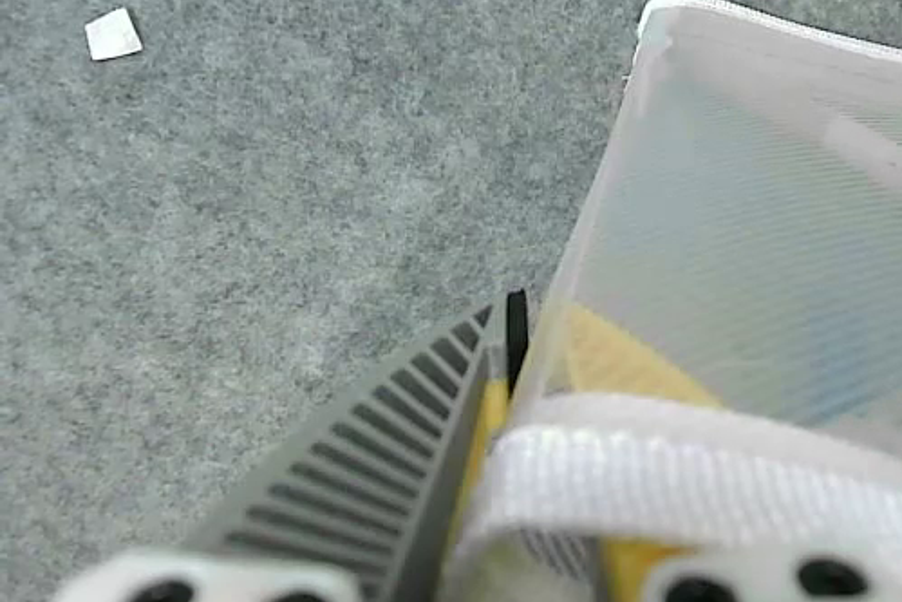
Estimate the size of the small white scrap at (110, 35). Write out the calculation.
Actual size ≈ 1.4 cm
Edge pixels: (88, 43), (134, 27)
Size in pixels = √((134 − 88)² + (43 − 27)²) = 49 px
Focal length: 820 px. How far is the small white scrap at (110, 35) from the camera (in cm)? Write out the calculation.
Distance = focal length × actual size / size in pixels = 820 × 1.4 / 49 = 23.4 cm
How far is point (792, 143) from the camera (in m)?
0.183
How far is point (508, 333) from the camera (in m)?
0.095
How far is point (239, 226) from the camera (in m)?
0.240
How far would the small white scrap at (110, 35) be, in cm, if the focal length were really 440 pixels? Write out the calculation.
Distance = focal length × actual size / size in pixels = 440 × 1.4 / 49 = 12.6 cm
